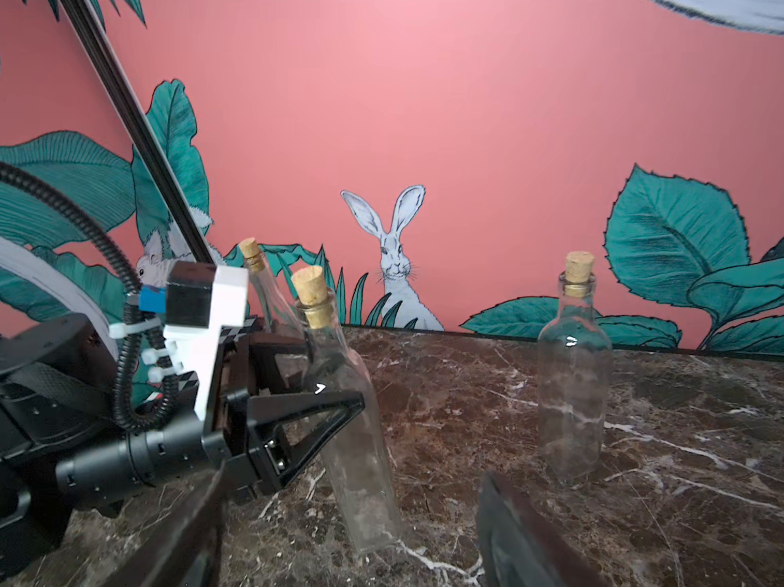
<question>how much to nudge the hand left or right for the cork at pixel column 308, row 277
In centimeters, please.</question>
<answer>2.9 centimeters left</answer>
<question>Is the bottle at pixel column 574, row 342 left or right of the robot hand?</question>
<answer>right</answer>
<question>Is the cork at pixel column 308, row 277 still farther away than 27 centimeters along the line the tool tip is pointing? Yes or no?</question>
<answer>no</answer>
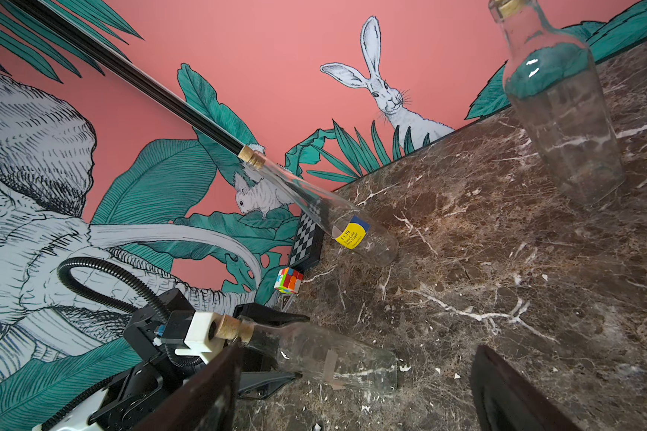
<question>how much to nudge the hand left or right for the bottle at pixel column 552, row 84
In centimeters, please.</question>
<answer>17.0 centimeters right</answer>
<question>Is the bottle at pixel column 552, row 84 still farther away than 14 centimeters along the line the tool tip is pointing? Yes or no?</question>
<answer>yes</answer>
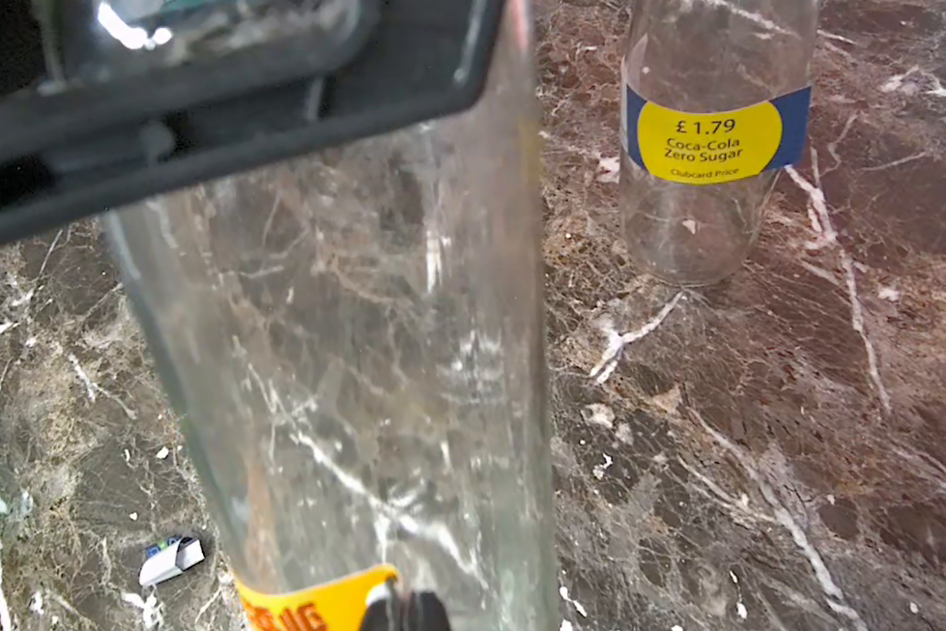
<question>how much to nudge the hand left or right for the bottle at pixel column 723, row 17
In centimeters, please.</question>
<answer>11.9 centimeters right</answer>
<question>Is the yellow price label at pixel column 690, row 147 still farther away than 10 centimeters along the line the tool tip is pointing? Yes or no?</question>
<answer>yes</answer>
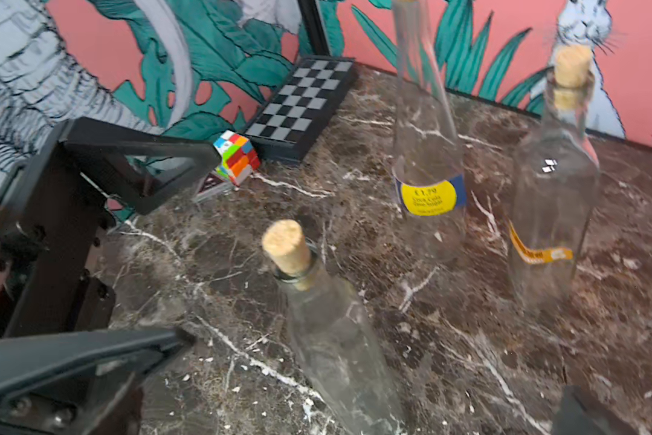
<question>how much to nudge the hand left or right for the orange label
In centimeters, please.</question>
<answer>17.0 centimeters right</answer>
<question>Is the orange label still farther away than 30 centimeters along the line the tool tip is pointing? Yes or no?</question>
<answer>no</answer>
